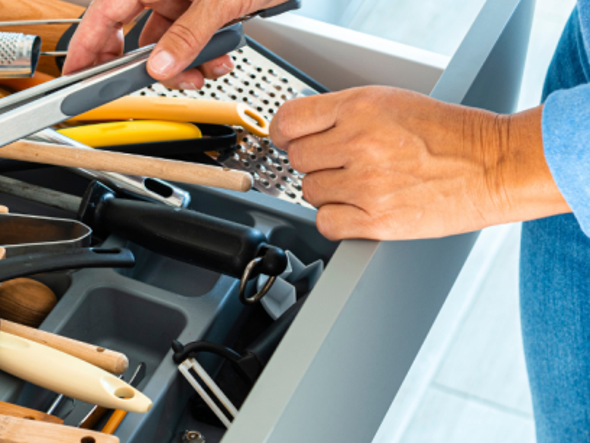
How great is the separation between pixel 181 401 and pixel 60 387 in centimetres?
10

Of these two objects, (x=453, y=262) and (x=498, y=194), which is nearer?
(x=498, y=194)

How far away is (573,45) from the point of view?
1006mm

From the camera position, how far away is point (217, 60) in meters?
0.92

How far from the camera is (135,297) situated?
34.1 inches

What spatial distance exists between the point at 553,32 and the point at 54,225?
1.80m

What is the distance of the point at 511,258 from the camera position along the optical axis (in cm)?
204

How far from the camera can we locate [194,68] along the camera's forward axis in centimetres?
92

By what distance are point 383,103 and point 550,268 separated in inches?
11.3

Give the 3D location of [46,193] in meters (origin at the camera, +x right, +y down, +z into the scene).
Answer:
(-0.16, -0.02, 0.91)

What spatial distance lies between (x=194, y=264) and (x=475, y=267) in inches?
46.9

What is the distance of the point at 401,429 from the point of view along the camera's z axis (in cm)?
177

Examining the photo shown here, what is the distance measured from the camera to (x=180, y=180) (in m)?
0.87

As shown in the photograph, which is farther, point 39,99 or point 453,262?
point 453,262

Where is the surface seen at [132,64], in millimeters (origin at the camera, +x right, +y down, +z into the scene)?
(-95, -92, 845)

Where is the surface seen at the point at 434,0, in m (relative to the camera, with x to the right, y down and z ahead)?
(0.23, -0.37, 2.52)

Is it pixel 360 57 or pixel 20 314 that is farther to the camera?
pixel 360 57

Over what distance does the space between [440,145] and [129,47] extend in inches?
11.5

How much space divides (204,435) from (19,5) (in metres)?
0.38

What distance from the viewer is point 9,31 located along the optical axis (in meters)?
1.02

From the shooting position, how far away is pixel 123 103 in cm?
98
